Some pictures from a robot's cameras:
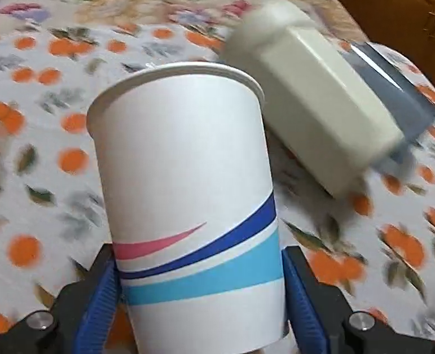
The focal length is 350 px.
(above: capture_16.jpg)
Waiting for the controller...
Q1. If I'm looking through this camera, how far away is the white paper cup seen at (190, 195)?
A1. 9.3cm

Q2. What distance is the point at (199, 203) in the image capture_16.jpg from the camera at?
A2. 9.3cm

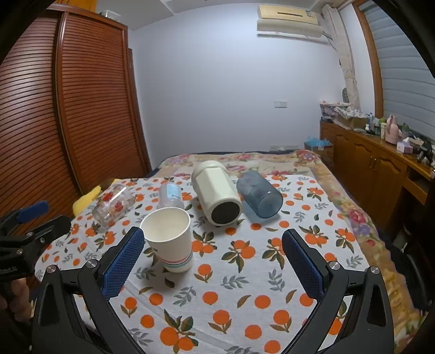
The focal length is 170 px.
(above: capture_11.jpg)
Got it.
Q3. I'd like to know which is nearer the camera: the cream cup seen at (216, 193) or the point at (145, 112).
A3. the cream cup seen at (216, 193)

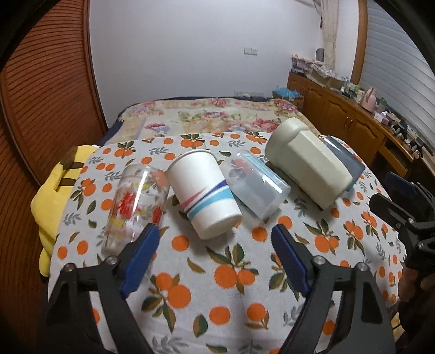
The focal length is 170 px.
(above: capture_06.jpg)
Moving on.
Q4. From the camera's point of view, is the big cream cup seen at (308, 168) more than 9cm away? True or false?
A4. true

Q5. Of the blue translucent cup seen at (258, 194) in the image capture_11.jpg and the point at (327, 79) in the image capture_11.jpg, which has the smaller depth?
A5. the blue translucent cup seen at (258, 194) in the image capture_11.jpg

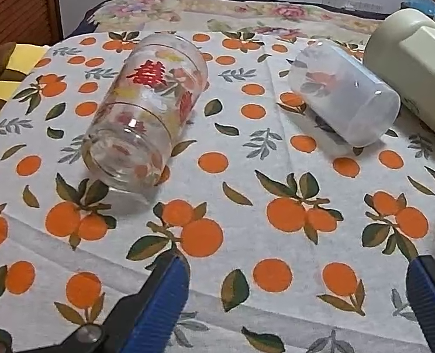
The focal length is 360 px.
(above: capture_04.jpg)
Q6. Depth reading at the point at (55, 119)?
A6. 28.2cm

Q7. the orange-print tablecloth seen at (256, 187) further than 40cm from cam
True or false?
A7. false

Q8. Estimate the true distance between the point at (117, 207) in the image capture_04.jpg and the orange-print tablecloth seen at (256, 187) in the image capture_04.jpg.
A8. 9.0cm

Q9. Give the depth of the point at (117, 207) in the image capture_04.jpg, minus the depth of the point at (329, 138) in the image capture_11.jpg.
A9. -146.6cm

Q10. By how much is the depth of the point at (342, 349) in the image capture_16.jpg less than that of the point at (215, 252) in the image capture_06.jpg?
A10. 10.5cm

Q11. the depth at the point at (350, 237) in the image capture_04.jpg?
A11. 20.4cm

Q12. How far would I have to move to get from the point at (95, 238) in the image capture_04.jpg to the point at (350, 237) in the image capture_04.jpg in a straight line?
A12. 15.2cm

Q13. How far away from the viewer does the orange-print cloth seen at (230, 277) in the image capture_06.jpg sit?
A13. 15.6cm

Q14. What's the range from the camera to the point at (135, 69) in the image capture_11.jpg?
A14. 186.3cm

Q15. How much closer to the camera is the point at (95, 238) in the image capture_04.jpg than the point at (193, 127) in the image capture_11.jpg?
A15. 201.3cm

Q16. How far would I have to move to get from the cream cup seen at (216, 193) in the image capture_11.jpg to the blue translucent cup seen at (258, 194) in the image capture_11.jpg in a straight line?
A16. 8.2cm

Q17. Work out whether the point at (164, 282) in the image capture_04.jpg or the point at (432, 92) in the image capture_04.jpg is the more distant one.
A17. the point at (432, 92) in the image capture_04.jpg

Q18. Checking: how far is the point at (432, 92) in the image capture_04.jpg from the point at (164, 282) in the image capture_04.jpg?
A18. 26.6cm

